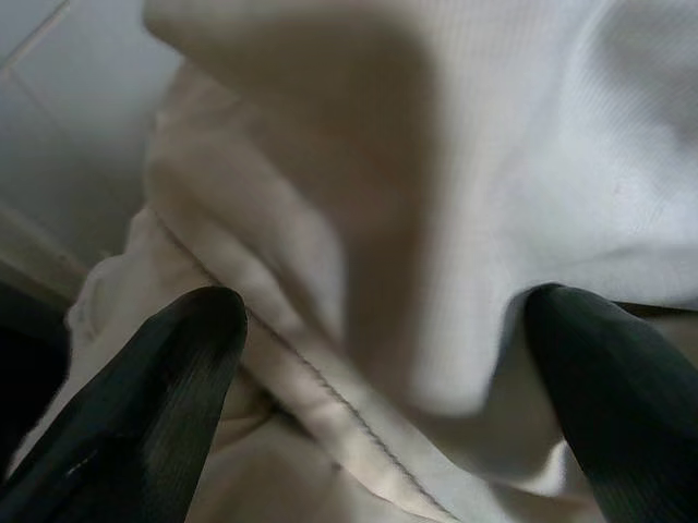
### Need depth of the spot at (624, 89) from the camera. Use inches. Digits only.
3.0

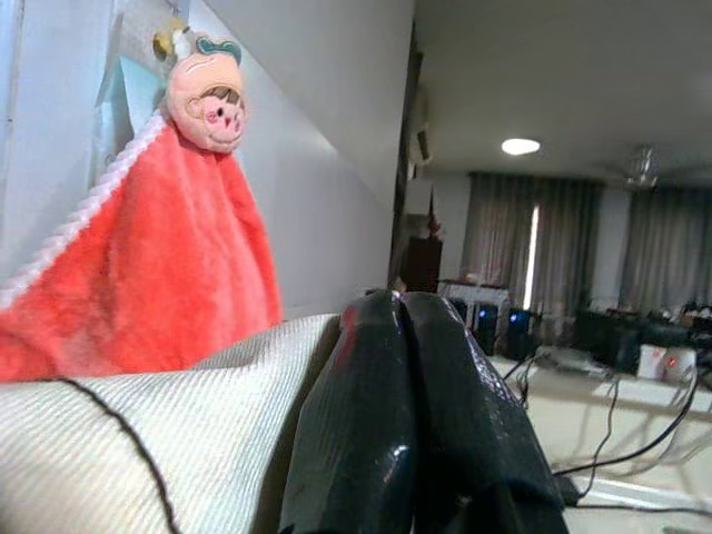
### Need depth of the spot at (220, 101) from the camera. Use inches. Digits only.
11.9

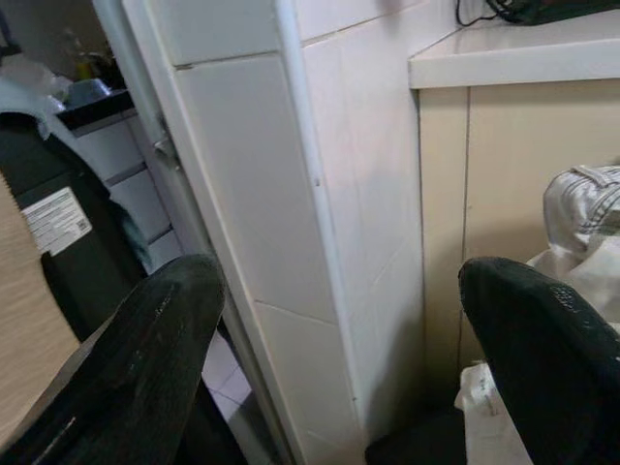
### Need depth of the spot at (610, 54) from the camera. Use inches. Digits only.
13.4

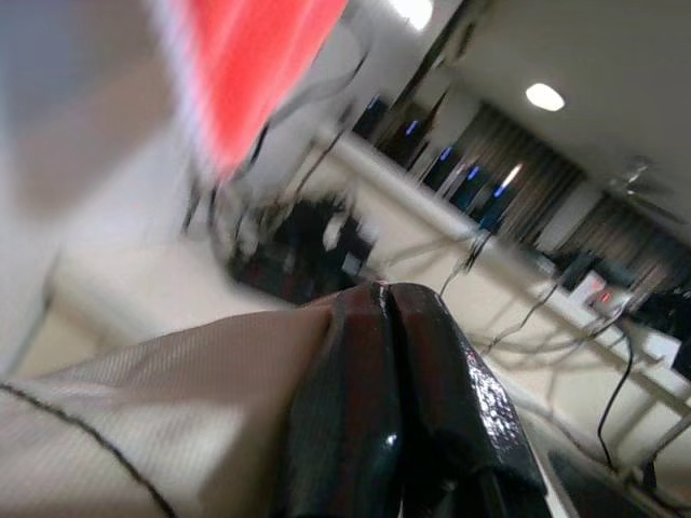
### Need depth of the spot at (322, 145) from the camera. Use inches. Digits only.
29.1

